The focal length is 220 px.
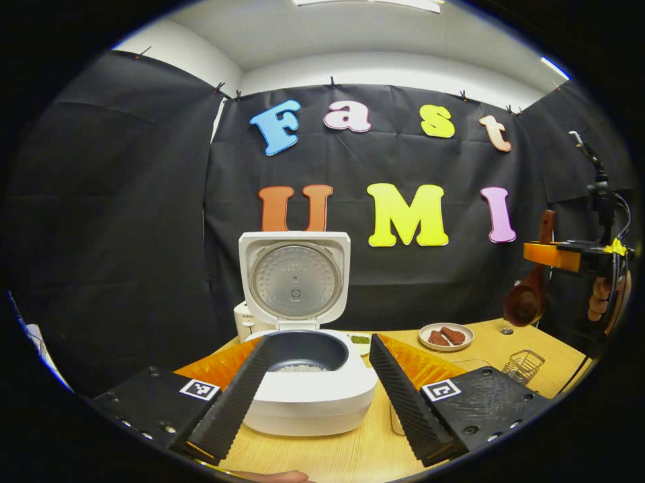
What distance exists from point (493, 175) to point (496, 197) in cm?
12.3

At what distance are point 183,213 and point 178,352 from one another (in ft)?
2.177

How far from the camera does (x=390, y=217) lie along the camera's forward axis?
2.712ft

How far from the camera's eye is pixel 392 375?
0.091m

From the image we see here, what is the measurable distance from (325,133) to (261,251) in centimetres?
74.9

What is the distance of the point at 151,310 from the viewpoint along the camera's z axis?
1.872 feet

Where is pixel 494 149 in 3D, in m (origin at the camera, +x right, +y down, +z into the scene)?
(0.821, -0.513, 0.684)

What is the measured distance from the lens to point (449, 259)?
762 millimetres

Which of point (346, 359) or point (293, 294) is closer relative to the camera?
point (346, 359)

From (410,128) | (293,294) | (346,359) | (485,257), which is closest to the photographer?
(346,359)

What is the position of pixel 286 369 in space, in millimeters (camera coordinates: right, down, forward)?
(-91, 354, 432)

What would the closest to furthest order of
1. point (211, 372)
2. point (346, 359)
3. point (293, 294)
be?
point (211, 372)
point (346, 359)
point (293, 294)

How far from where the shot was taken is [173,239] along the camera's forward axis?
70.0 centimetres

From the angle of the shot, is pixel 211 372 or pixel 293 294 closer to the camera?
pixel 211 372

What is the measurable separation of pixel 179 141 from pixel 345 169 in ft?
2.480

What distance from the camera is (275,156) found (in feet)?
2.905

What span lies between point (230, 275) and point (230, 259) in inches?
3.04

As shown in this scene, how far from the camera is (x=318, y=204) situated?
2.822 feet

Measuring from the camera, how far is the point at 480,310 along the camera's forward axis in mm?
726

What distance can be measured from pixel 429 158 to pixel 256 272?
2.834 feet

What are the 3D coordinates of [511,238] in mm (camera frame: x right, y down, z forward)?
(819, -20, 662)

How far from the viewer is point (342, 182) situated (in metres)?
0.857

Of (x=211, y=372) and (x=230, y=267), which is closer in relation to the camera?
(x=211, y=372)
